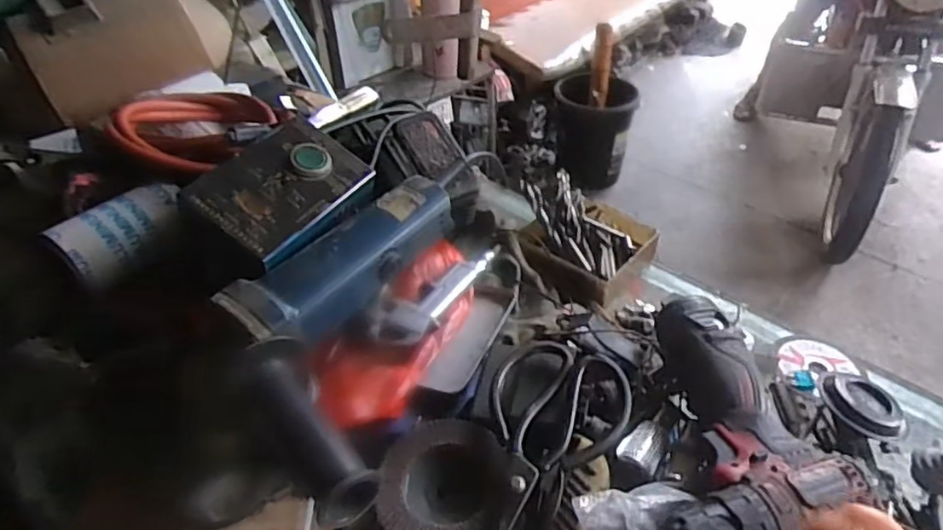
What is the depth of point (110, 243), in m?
0.549
